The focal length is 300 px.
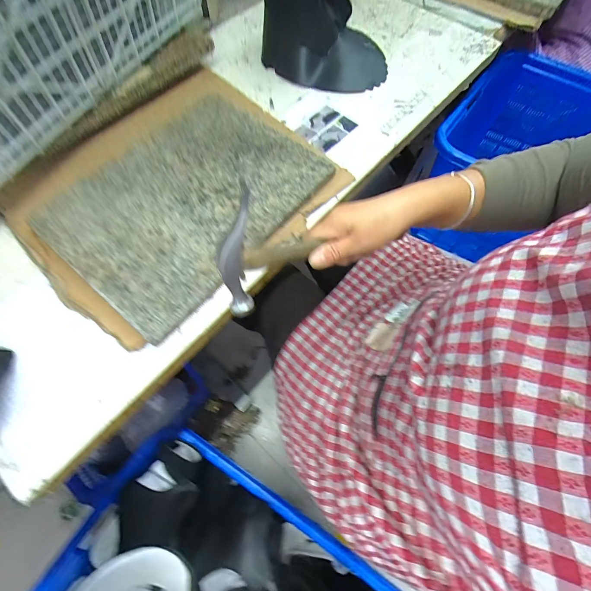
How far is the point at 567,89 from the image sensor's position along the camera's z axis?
0.907m

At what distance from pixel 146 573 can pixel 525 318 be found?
2.306 ft

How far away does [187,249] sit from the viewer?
43.7 cm

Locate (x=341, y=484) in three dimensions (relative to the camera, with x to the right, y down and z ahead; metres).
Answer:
(0.059, 0.241, 0.381)

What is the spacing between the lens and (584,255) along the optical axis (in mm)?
190

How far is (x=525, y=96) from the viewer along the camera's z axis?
94.0cm

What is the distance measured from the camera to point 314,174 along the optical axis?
50.1cm

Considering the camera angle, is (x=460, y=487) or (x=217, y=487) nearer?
(x=460, y=487)

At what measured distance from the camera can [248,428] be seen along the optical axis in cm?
104.6

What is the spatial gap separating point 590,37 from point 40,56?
1336 mm

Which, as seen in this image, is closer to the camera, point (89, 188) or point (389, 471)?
point (389, 471)

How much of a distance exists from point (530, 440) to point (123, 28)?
74.7cm

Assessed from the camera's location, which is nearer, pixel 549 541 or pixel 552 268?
pixel 549 541

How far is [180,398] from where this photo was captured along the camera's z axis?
96.1 cm

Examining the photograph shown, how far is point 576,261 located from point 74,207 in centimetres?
60.2

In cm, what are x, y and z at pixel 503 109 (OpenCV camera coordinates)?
(66.1, -59.1, 95.0)

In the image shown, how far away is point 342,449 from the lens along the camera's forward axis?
0.382 m

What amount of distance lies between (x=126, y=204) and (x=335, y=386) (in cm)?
42.6

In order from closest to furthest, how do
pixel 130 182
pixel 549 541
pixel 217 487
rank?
pixel 549 541 < pixel 130 182 < pixel 217 487

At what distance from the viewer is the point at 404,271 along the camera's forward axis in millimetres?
531

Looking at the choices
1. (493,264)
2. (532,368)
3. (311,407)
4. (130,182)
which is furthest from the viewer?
(130,182)

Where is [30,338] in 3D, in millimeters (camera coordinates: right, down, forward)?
(-366, 60, 413)

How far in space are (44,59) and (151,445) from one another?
2.382 ft
